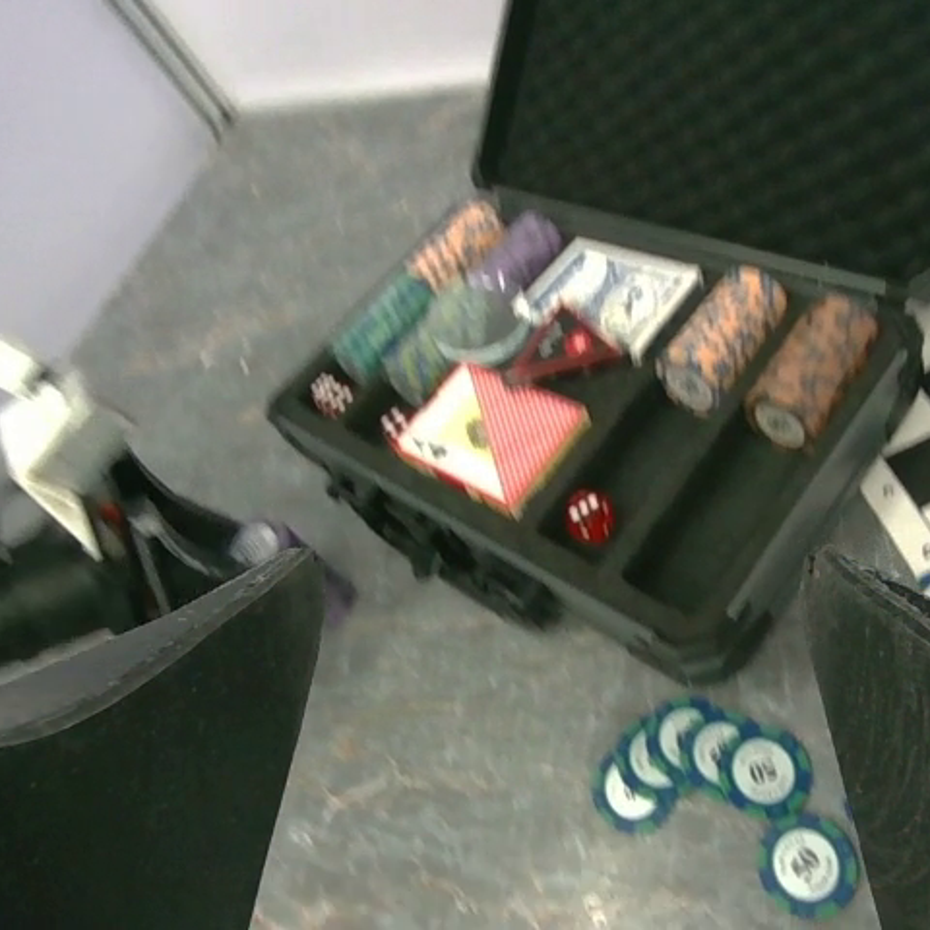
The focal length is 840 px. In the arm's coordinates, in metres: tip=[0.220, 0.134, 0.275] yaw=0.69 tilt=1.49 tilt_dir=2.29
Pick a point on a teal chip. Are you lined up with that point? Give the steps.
Teal chip: at (764, 770)
Spot straight below the gripper: (784, 835)
Offset right in the image ≈ -0.004 m
Offset up in the image ≈ 0.025 m
Image right, in the arm's axes = (cos(yaw), sin(yaw)) = (cos(0.69), sin(0.69)) = (0.771, 0.637)
Image up, in the arm's axes = (-sin(yaw), cos(yaw)) = (-0.637, 0.771)
Move = offset right × image right + offset up × image up = -0.004 × (0.771, 0.637) + 0.025 × (-0.637, 0.771) = (-0.019, 0.017) m
Goal = tip + move = (0.220, 0.134) + (-0.019, 0.017) = (0.201, 0.151) m
Distance to move = √((-0.019)² + 0.017²) = 0.025 m
Lined up (within 0.02 m)? 0.025 ≥ 0.02, so no
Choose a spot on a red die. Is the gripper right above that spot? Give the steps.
Red die: at (588, 504)
Spot straight below the gripper: (784, 835)
Offset right in the image ≈ -0.065 m
Offset up in the image ≈ 0.143 m
Image right, in the arm's axes = (cos(yaw), sin(yaw)) = (cos(0.69), sin(0.69)) = (0.771, 0.637)
Image up, in the arm's axes = (-sin(yaw), cos(yaw)) = (-0.637, 0.771)
Move = offset right × image right + offset up × image up = -0.065 × (0.771, 0.637) + 0.143 × (-0.637, 0.771) = (-0.141, 0.069) m
Goal = tip + move = (0.220, 0.134) + (-0.141, 0.069) = (0.079, 0.203) m
Distance to move = √((-0.141)² + 0.069²) = 0.157 m
Lined up (within 0.02 m)? 0.157 ≥ 0.02, so no
